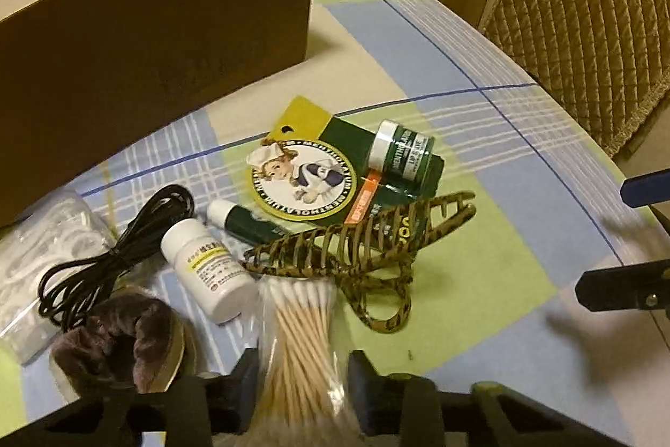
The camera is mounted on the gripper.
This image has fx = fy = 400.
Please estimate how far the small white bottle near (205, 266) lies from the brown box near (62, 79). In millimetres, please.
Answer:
Approximately 129 millimetres.
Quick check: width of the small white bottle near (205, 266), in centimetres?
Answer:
Approximately 2.6 centimetres.
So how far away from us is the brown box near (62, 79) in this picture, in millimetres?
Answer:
Approximately 165 millimetres.
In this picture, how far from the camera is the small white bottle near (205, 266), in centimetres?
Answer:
Approximately 16.9 centimetres.
